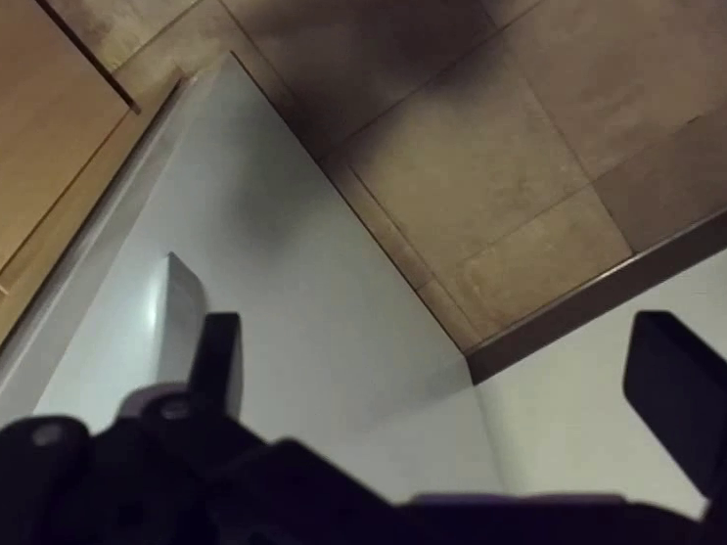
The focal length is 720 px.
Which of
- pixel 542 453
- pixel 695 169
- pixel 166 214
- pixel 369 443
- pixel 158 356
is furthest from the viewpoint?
pixel 695 169

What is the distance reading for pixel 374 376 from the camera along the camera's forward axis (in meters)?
0.900

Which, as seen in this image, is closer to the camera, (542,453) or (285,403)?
(285,403)

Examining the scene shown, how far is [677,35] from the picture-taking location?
1262mm

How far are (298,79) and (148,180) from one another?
0.617 m

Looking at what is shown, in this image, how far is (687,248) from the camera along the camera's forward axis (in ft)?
4.610

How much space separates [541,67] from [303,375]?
2.651 feet

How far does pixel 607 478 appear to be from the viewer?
1.125 metres

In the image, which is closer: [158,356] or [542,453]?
[158,356]

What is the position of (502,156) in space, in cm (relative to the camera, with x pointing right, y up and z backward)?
(25.2, 21.4, -134.3)

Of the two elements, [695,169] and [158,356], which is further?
[695,169]

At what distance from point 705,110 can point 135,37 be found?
1007 mm

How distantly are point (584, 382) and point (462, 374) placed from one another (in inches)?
8.27

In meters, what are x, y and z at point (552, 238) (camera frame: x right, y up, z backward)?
(0.364, 0.067, -1.432)

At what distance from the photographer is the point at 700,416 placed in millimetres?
140

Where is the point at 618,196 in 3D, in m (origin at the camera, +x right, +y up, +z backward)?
(0.477, 0.144, -1.399)

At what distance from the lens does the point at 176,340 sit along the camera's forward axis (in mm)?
499

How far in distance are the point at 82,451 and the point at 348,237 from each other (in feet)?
3.551

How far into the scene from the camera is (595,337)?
137.1 cm

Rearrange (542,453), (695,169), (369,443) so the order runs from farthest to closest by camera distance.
1. (695,169)
2. (542,453)
3. (369,443)

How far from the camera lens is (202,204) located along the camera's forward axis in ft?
2.352

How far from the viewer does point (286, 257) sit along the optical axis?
2.814 ft

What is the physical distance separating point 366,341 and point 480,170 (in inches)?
21.24
